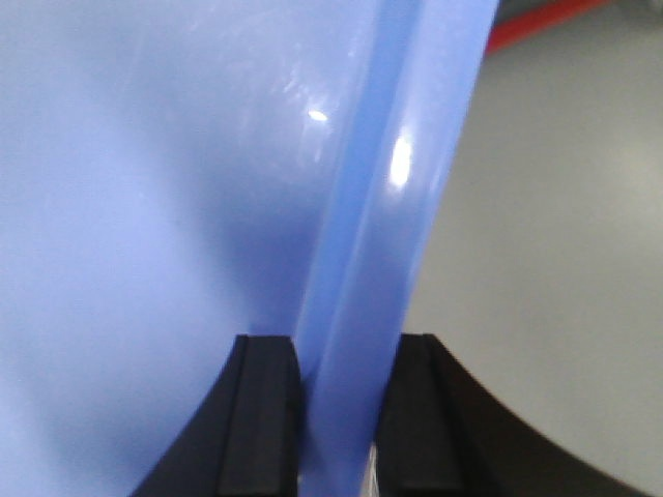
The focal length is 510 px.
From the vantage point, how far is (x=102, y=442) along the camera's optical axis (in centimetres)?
14.9

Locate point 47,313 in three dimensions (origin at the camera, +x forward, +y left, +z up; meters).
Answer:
(0.147, 0.080, -0.023)

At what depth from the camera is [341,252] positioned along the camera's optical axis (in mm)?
127

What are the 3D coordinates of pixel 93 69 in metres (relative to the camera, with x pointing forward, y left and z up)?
(0.142, 0.065, 0.045)

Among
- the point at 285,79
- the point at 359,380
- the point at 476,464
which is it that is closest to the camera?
the point at 476,464

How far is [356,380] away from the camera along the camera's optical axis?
3.87 inches

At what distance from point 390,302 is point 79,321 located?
0.303 feet

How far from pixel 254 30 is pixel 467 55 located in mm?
59

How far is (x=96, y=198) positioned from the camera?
0.466 ft

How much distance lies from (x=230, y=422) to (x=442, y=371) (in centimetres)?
3.8

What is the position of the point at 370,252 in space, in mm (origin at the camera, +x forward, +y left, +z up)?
(111, -9, -4)

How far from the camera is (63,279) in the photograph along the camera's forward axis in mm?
145

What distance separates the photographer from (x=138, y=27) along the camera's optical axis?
0.136 meters

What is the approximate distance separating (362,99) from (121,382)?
102 mm

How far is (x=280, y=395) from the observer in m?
0.087

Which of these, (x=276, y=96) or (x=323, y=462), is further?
(x=276, y=96)

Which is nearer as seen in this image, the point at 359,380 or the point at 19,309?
the point at 359,380

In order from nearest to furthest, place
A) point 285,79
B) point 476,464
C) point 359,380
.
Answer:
point 476,464 < point 359,380 < point 285,79

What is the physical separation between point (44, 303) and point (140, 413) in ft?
0.136

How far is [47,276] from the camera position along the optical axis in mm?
146

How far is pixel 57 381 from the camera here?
14.7cm

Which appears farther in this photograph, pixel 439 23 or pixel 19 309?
pixel 19 309

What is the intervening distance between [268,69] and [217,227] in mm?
44
